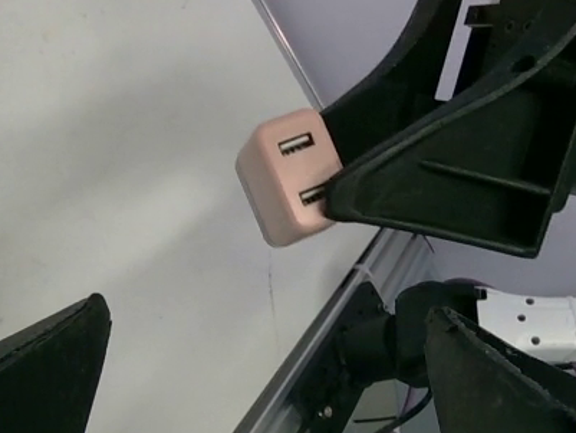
Along the camera's viewing axis, the spot at column 362, row 275 is 65.5 cm out.
Depth-wise, the spot at column 428, row 409 exceeds the spot at column 141, row 409 by 28.3 cm.
The camera sees the spot at column 361, row 251 at a depth of 68.0 cm.
The camera is separated from the spot at column 565, row 265 by 74.2 cm.
The camera sees the spot at column 569, row 97 at a depth of 19.2 cm.
From the lens, the spot at column 104, row 120 is about 45.3 cm away.
The vector from the spot at column 141, row 409 to the spot at column 565, row 265 has a length of 59.4 cm.
